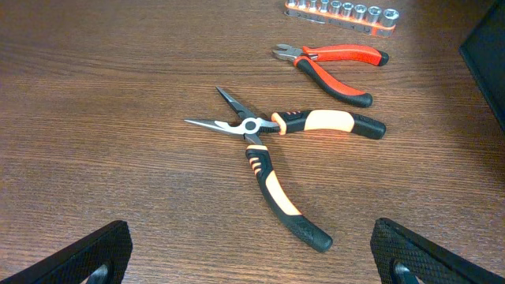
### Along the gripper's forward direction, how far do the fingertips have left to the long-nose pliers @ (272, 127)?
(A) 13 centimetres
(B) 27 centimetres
(A) 13 centimetres

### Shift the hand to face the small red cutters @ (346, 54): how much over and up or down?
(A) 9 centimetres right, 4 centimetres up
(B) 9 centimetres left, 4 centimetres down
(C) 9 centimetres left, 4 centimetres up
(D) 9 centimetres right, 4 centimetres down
(A) 9 centimetres right, 4 centimetres up

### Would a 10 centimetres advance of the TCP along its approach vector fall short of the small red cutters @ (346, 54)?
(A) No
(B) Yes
(B) Yes

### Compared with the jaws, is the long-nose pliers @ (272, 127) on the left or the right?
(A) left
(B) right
(B) right

